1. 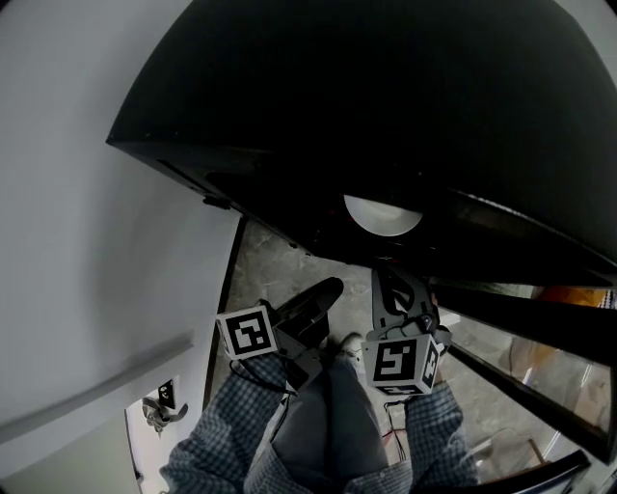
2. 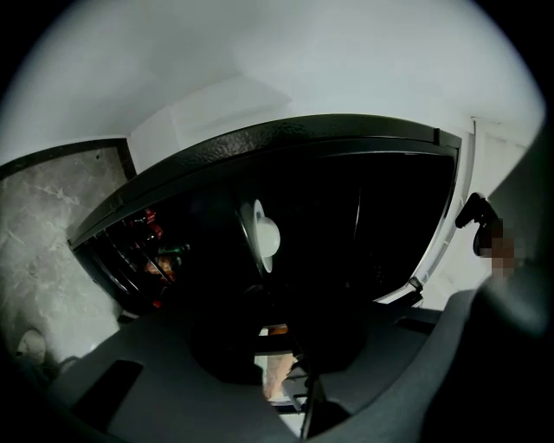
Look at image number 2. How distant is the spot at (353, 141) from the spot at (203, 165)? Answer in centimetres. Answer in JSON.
{"value_cm": 13.3}
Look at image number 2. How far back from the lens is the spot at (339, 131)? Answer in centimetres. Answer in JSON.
{"value_cm": 9.4}
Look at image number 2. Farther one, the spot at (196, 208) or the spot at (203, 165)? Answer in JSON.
{"value": "spot at (196, 208)"}
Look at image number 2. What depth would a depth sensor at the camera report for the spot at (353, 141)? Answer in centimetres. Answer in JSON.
{"value_cm": 9.4}
